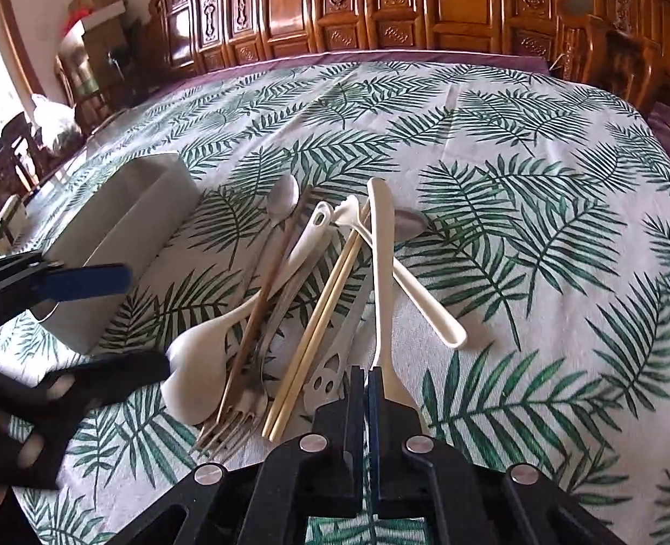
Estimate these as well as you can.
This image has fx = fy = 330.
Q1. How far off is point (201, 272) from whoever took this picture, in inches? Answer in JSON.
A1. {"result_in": 9.9}

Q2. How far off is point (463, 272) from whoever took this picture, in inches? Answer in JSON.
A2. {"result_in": 7.9}

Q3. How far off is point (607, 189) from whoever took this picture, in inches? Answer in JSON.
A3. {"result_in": 8.9}

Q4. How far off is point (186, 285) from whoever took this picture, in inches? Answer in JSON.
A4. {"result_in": 9.7}

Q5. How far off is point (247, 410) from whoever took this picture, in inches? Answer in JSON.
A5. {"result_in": 6.8}

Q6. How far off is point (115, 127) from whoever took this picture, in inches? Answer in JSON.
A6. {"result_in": 29.8}

